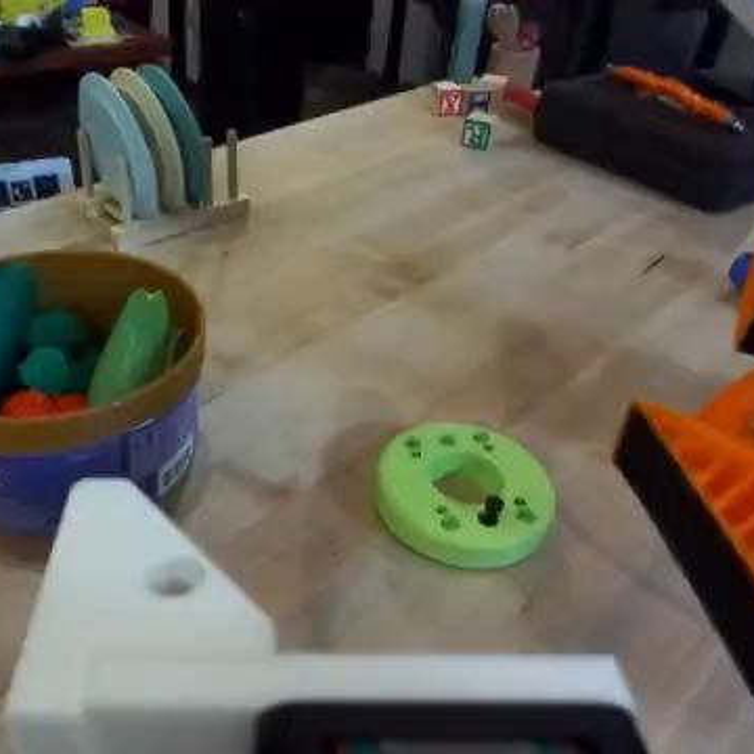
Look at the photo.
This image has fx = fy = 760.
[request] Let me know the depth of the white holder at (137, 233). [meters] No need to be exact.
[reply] 0.61 m.
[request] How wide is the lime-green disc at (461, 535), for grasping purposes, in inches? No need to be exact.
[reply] 3 in.
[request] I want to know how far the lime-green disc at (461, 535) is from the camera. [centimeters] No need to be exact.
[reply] 36 cm.
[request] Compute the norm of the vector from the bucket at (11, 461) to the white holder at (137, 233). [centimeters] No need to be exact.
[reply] 34 cm.
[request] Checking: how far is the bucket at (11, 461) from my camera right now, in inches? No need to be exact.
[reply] 12 in.
